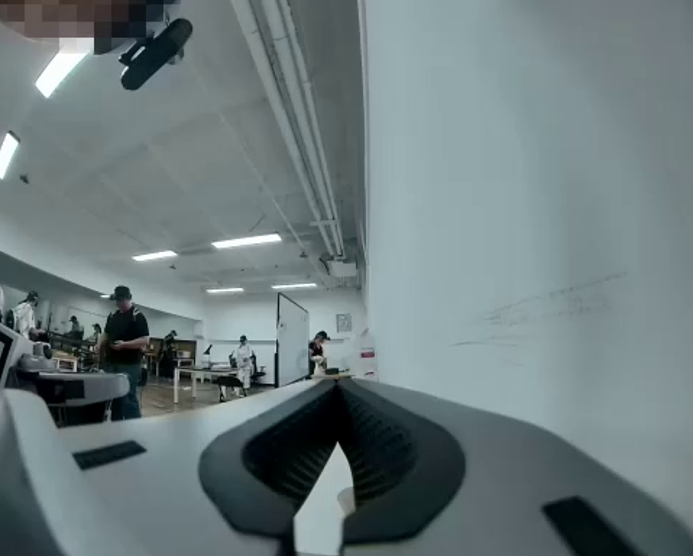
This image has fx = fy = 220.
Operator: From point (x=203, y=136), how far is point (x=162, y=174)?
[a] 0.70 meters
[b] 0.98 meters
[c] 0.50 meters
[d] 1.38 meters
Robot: b
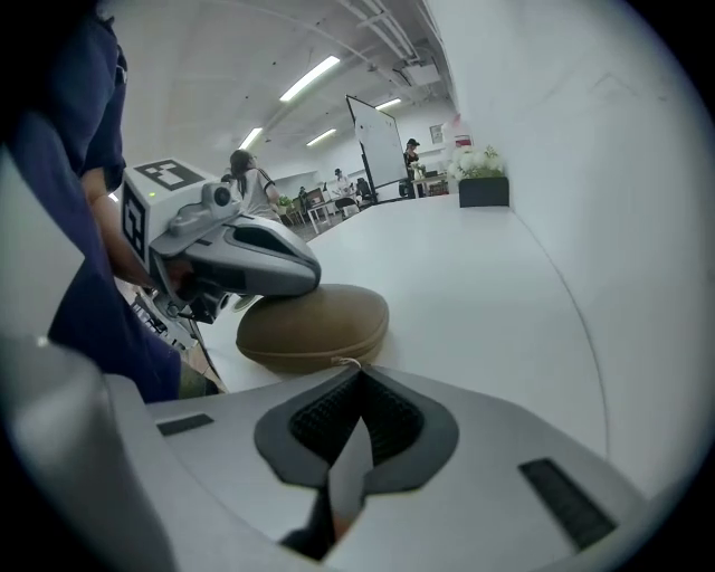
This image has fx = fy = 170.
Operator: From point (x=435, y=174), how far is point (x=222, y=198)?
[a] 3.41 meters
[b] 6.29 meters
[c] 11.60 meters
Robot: a
